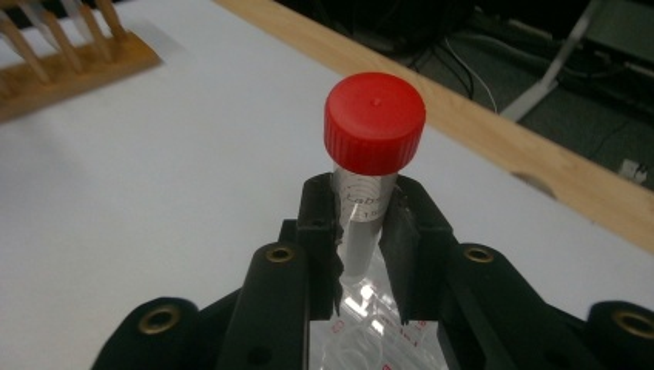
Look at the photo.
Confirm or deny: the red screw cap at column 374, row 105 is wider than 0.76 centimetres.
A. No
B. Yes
B
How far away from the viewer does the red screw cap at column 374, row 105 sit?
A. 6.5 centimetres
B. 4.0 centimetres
A
